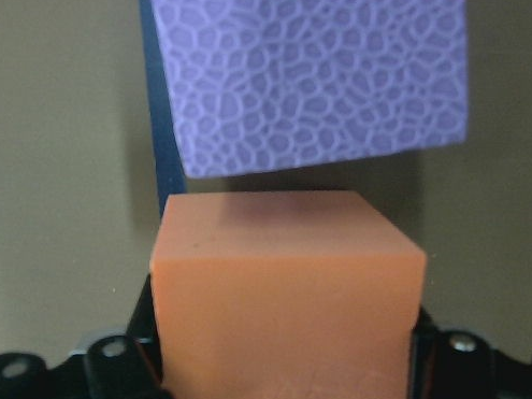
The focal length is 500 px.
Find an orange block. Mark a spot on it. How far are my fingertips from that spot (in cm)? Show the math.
Where the fingertips would meet: pixel (272, 294), depth ≈ 15.9 cm
Orange block: pixel (288, 291), depth ≈ 11.5 cm
Forward = object depth − fingertip depth = 11.5 − 15.9 = -4.4 cm
Right of the fingertips ≈ 0.0 cm
Down from the fingertips ≈ -1.1 cm
Straight-line distance = √(forward² + right² + down²) = √((-4.4)² + 0.0² + (-1.1)²) = 4.5 cm
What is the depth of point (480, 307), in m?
0.181
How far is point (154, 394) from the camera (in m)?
0.085
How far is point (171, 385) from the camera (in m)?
0.121
